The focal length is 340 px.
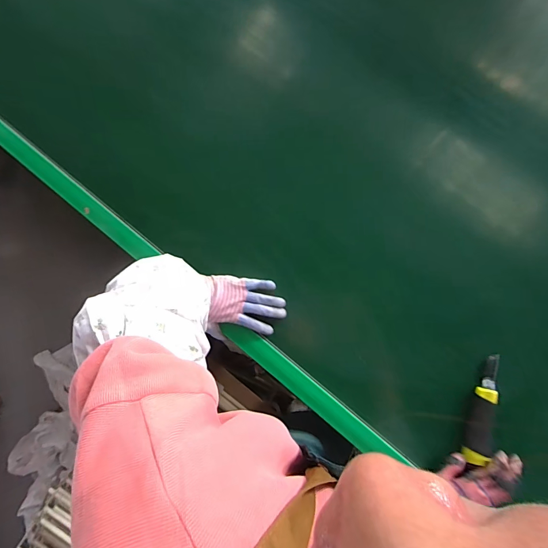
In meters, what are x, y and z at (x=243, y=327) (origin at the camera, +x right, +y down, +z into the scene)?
(-0.058, 0.102, 0.648)

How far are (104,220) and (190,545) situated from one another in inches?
26.12

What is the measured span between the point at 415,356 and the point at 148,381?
512 millimetres

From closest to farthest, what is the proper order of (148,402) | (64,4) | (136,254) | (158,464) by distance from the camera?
(158,464), (148,402), (136,254), (64,4)

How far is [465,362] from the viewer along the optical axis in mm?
579

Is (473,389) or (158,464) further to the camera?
(473,389)

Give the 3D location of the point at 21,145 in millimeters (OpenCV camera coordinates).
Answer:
(-545, -277, 736)

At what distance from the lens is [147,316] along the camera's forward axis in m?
0.315

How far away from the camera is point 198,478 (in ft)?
0.658

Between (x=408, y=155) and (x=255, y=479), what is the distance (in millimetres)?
600

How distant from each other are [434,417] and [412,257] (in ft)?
0.946

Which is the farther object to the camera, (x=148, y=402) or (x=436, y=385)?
(x=436, y=385)

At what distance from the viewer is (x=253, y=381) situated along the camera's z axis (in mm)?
1242

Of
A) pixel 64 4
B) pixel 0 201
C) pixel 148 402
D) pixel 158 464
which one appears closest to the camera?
pixel 158 464

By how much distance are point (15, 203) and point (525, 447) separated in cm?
248.5

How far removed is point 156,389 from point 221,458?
6.7cm

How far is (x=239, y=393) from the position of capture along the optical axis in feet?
4.080

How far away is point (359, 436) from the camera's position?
60.5cm

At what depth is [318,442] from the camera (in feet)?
2.087

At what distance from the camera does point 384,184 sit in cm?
63.6

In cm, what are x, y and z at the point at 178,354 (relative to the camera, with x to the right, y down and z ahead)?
(-8.8, 7.4, 31.4)

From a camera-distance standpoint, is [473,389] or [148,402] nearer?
[148,402]

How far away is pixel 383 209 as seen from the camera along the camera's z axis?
0.639 m
